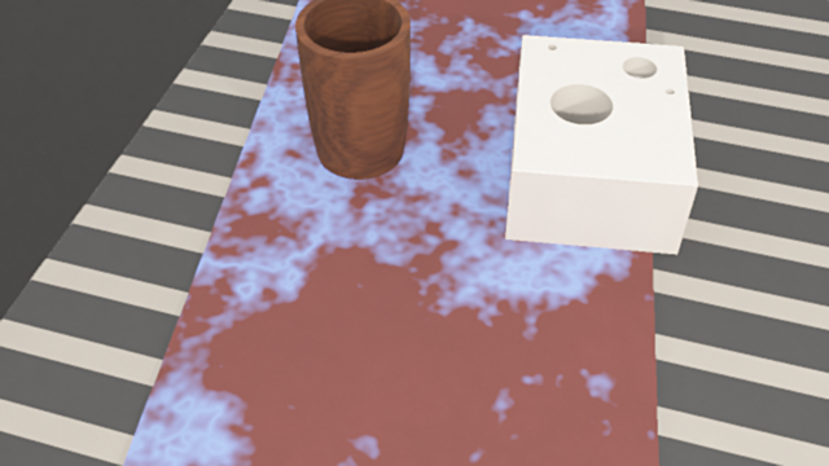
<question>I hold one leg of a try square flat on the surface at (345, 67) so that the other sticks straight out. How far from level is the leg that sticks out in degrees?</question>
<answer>0</answer>
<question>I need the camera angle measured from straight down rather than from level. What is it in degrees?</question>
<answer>42</answer>
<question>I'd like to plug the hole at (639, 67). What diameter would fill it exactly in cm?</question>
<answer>1.9</answer>
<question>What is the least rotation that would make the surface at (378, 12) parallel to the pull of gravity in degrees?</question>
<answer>0</answer>
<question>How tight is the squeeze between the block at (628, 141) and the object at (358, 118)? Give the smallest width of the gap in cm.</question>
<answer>5.8</answer>
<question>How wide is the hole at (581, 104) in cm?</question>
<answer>3.3</answer>
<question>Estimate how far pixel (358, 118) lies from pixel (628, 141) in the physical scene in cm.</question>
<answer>13.9</answer>
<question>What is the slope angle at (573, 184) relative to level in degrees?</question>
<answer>90</answer>
